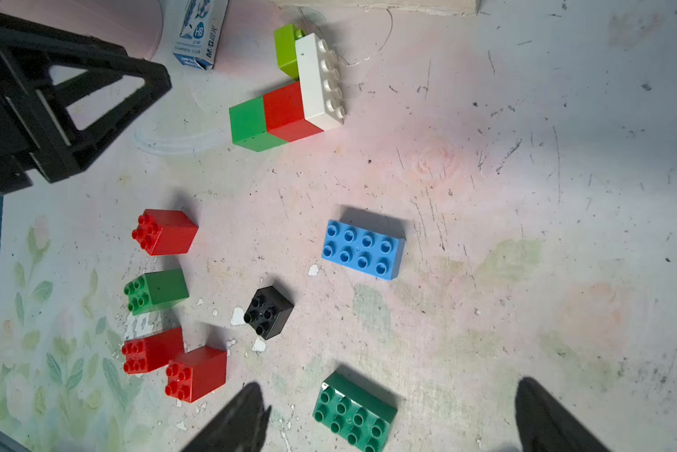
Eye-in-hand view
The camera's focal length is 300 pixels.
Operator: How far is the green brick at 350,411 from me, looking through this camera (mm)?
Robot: 246 mm
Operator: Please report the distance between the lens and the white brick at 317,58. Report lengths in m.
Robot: 0.256 m
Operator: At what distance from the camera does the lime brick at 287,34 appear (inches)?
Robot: 10.5 in
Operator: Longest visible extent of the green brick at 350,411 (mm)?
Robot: 63 mm
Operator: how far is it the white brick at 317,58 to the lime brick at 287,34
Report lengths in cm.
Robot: 4.1 cm
